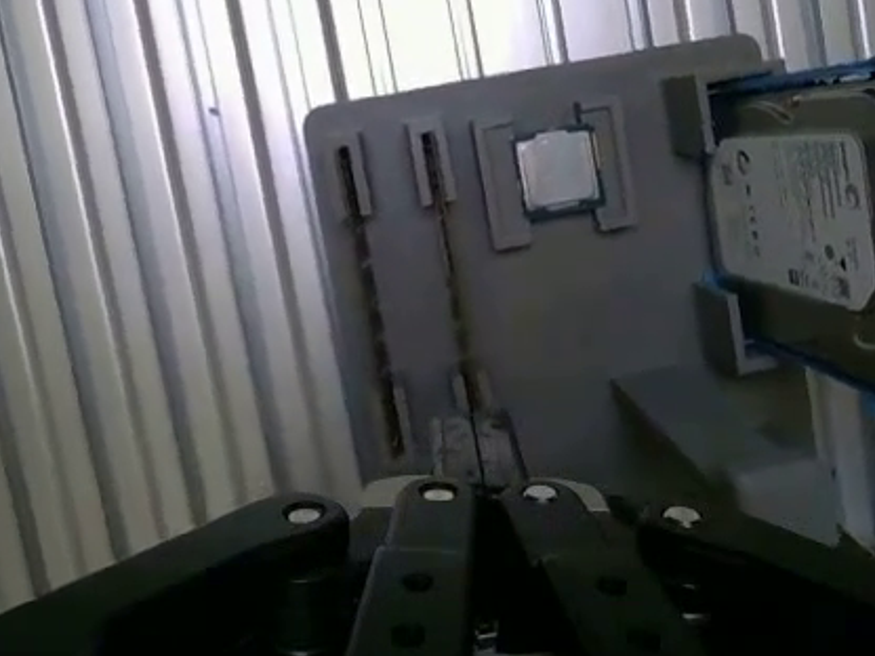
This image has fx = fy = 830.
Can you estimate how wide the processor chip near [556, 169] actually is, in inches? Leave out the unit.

1.3

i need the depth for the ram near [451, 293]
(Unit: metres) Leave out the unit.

0.369

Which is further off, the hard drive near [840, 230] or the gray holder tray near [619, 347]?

gray holder tray

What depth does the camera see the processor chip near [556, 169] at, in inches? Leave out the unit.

14.1

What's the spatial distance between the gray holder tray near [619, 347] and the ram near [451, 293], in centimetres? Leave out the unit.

8.1

